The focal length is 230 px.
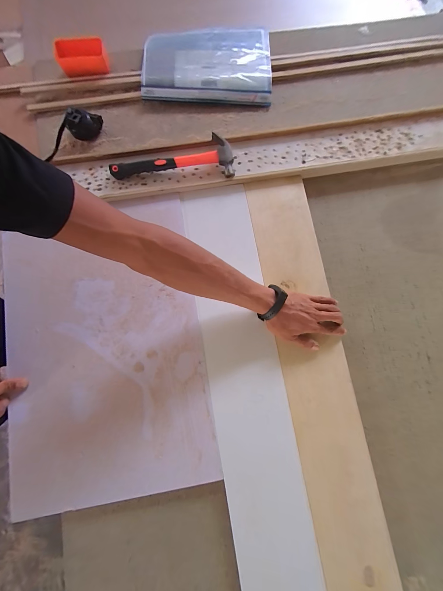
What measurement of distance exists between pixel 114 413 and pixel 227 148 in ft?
1.93

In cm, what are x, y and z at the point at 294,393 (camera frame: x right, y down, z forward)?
(14.3, 19.3, 44.9)

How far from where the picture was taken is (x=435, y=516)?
433 millimetres

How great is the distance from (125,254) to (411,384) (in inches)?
23.43

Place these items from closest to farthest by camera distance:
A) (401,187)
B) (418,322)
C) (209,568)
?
(209,568), (418,322), (401,187)

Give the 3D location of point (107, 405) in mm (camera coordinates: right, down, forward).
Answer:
(-218, 211, 438)

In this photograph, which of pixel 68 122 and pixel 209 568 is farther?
pixel 68 122

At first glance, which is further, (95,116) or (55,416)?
(95,116)

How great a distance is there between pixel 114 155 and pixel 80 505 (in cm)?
69.5

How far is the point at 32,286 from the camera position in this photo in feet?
1.50

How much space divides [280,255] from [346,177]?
0.26 m

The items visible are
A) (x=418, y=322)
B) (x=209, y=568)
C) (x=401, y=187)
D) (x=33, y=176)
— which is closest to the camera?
(x=33, y=176)

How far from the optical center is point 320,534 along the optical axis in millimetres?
411

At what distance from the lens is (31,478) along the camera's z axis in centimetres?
41.1

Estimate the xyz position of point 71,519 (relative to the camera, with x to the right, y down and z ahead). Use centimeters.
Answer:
(-26.8, 40.1, 41.0)

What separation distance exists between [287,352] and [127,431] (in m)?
0.34

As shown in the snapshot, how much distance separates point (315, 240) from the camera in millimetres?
492

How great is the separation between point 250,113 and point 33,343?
70.9 centimetres

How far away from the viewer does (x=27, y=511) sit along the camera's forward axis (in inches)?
15.91

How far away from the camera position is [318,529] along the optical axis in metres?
0.41

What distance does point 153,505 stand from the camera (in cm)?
42.3

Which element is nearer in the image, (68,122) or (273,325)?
(273,325)

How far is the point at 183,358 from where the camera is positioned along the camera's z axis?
1.459 feet
